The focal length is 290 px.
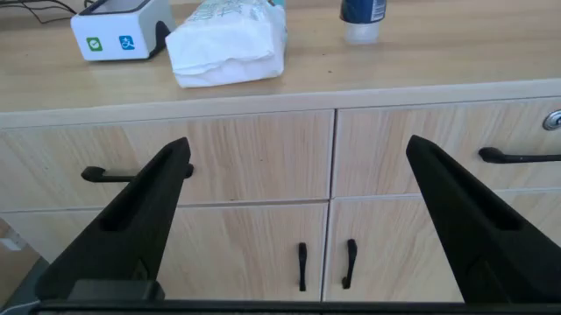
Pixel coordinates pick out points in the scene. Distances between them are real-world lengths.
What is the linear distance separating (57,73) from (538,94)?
0.56m

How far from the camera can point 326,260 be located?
0.49 metres

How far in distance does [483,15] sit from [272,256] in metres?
0.51

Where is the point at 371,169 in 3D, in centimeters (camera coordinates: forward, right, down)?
(35.3, 11.1, 1.4)

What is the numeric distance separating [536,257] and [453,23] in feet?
1.54

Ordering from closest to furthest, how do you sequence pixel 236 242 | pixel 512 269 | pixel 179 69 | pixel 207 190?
pixel 512 269
pixel 179 69
pixel 207 190
pixel 236 242

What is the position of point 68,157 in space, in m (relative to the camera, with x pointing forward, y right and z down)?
(0.322, -0.237, -0.001)

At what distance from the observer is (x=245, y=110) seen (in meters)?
0.29

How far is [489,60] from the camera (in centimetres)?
32.5

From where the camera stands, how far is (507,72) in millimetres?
303

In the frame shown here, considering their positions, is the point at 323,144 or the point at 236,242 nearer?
the point at 323,144

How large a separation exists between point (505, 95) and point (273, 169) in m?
0.25

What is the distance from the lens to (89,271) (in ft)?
0.21

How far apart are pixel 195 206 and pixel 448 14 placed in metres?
0.49

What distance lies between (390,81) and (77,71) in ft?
1.29

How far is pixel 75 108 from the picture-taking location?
301 millimetres

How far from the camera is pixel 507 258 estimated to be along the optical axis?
69mm

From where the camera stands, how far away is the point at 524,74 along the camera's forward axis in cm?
29.6

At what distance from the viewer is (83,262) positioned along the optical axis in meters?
0.07

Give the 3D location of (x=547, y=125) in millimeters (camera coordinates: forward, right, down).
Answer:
(313, 290, -36)

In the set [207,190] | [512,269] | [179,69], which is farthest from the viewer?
[207,190]
